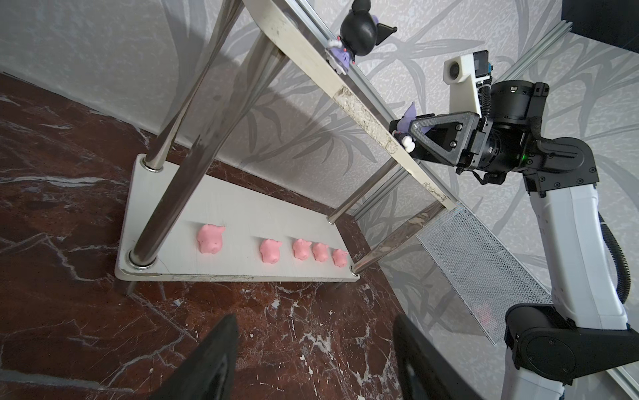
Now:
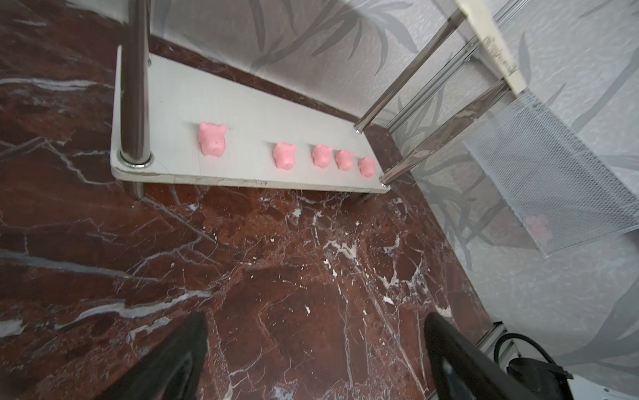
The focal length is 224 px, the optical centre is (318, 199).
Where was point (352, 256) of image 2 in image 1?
[327, 350]
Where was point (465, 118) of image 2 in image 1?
[417, 224]
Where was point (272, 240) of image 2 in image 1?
[251, 336]
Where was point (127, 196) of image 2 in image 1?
[115, 293]
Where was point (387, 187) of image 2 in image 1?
[357, 276]
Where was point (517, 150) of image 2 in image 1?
[458, 244]
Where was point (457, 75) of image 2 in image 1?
[406, 180]
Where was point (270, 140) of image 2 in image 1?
[257, 235]
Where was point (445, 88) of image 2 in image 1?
[399, 188]
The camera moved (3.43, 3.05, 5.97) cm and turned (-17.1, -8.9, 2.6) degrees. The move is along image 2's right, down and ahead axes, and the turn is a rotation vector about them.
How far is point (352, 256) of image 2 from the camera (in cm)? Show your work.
Match in image 1: (327, 350)
Lens distortion: small, but non-square pixels can throw off triangulation
Depth ≈ 44.9 cm
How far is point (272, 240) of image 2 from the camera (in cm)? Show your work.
Match in image 1: (251, 336)
Lens distortion: small, but non-square pixels can throw off triangulation
Depth ≈ 36.3 cm
